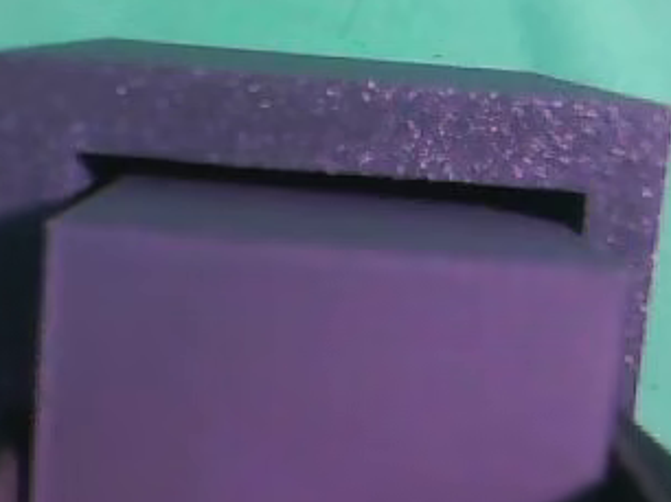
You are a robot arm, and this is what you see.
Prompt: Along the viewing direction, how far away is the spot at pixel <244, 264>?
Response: ~9.6 cm

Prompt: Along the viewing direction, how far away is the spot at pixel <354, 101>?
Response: ~11.9 cm

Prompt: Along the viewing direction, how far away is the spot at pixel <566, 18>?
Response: ~20.1 cm

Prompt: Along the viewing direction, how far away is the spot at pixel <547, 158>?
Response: ~12.1 cm

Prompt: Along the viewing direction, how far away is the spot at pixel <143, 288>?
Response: ~9.6 cm

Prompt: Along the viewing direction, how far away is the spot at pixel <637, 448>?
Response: ~10.7 cm

